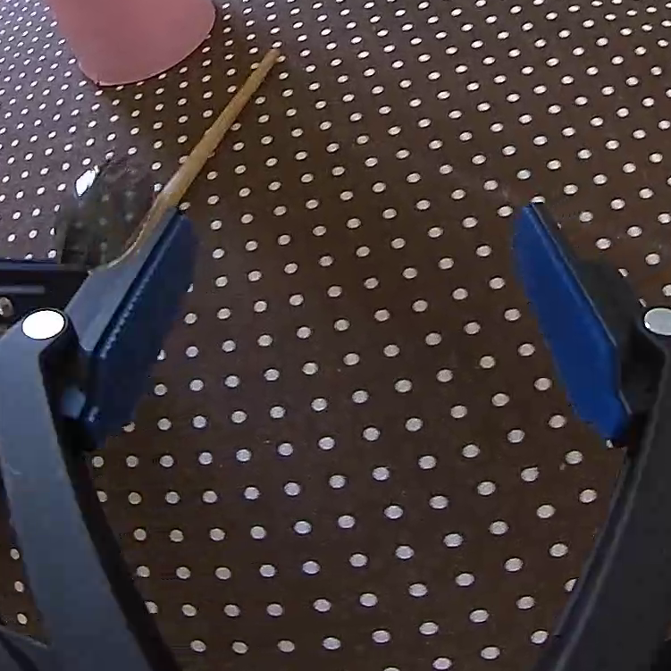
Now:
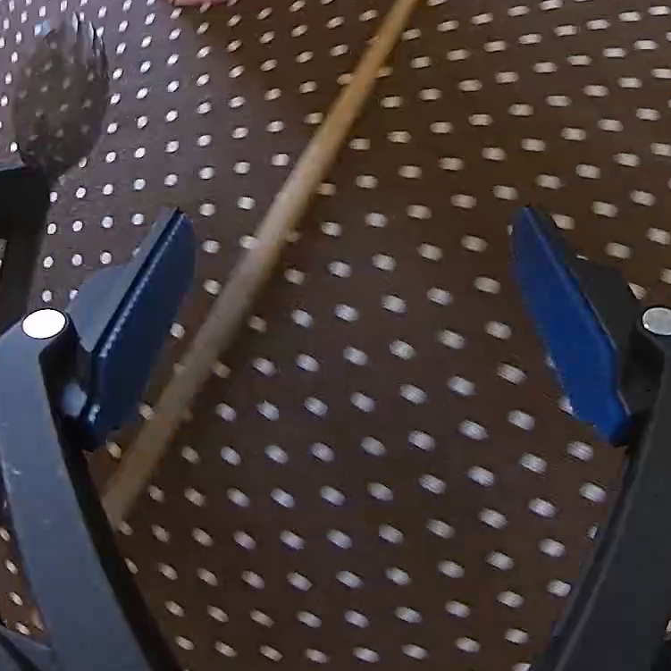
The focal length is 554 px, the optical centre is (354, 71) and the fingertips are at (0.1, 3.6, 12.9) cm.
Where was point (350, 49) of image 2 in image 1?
[214, 113]
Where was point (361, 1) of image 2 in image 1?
[229, 79]
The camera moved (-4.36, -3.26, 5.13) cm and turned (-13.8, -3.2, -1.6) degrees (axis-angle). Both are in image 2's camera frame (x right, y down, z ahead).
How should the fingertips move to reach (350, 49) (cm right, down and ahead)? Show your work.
In image 1: (214, 113)
Lens distortion: small
Without the rotation = (214, 113) rotated by (13.8, 3.2, 1.6) degrees = (246, -25)
Shift in x = 246 - 350 = -104 px
Pixels from centre = 246 - 354 = -108 px
Depth = (focal length · move right - pixels from centre · move ahead) / shift = (554 · (-4.36) - (-108) · 5.13) / (-104) = (-2415.44 - (-554.04)) / (-104) = -1861.4 / (-104) = 17.9 cm
Right of the camera = (x - centre x) · depth / focal length = (350 - 354) · 17.9 / 554 = -0.1 cm
Down from the camera = (y - centre y) · depth / focal length = (49 - 71) · 17.9 / 554 = -0.7 cm
From the fingertips = (right, down, depth) - fingertips = (-0.1, -0.7, 17.9) - (0.1, 3.6, 12.9) = (-0.2, -4.3, 5.0) cm
Would closing now pinch that exact spot? no
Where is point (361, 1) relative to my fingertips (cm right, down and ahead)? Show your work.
In image 1: (229, 79)
Lens distortion: small
Without the rotation = (229, 79) rotated by (13.8, 3.2, 1.6) degrees = (260, -59)
Shift in x = 260 - 361 = -101 px
Pixels from centre = 260 - 354 = -94 px
Depth = (focal length · move right - pixels from centre · move ahead) / shift = (554 · (-4.36) - (-94) · 5.13) / (-101) = (-2415.44 - (-482.22)) / (-101) = -1933.22 / (-101) = 19.1 cm
Right of the camera = (x - centre x) · depth / focal length = (361 - 354) · 19.1 / 554 = 0.2 cm
Down from the camera = (y - centre y) · depth / focal length = (1 - 71) · 19.1 / 554 = -2.4 cm
From the fingertips = (right, down, depth) - fingertips = (0.2, -2.4, 19.1) - (0.1, 3.6, 12.9) = (0.1, -6.0, 6.2) cm
Would closing now pinch that exact spot? no
